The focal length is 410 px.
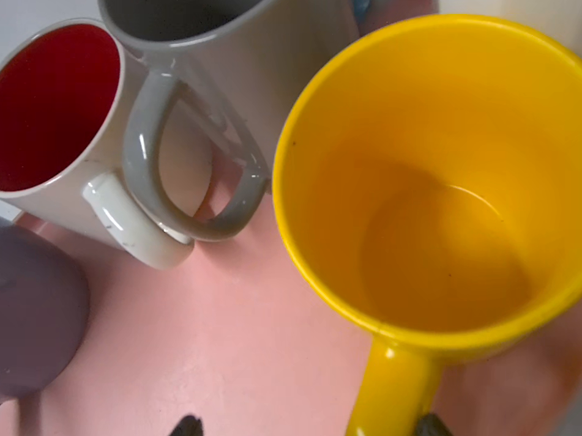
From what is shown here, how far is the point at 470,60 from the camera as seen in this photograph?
0.113m

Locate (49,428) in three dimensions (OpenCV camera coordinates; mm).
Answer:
(-122, 99, 219)

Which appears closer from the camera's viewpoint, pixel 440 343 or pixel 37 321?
pixel 440 343

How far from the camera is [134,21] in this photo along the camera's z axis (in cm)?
14.1

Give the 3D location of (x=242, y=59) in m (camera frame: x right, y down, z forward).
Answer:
(-0.014, -0.044, 0.119)

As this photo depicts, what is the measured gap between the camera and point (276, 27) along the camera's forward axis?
0.377 ft

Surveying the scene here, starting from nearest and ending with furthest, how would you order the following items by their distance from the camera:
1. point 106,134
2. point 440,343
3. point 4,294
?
point 440,343, point 106,134, point 4,294

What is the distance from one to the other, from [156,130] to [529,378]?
0.523ft

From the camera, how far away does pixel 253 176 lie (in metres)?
0.188

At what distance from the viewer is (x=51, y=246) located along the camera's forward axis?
0.747 ft

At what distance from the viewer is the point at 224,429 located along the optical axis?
0.190 m

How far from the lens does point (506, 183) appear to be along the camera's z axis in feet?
0.461

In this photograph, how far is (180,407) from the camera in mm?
200

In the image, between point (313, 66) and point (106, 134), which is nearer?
point (313, 66)

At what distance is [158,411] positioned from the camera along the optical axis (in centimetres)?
20.3

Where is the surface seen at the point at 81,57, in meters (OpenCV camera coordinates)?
(-0.103, -0.075, 0.205)

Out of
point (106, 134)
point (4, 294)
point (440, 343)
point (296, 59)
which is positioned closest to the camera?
point (440, 343)

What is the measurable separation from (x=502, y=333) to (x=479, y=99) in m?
0.071

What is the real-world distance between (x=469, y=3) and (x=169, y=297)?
185 millimetres

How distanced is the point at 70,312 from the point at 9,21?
0.959 feet

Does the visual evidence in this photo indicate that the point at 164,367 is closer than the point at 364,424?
No

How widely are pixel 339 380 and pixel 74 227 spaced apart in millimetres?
134

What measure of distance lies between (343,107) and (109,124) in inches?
3.72
